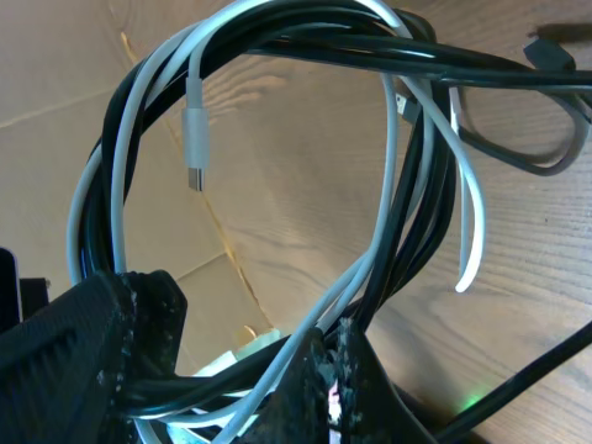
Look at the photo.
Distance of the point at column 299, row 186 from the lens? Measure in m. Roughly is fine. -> roughly 0.44 metres
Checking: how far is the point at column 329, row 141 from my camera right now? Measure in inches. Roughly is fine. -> roughly 13 inches
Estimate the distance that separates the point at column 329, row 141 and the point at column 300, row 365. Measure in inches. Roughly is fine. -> roughly 11 inches
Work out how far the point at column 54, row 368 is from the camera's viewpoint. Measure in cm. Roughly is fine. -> roughly 10 centimetres
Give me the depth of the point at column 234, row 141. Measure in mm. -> roughly 533 millimetres
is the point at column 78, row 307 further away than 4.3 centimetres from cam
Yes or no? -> yes
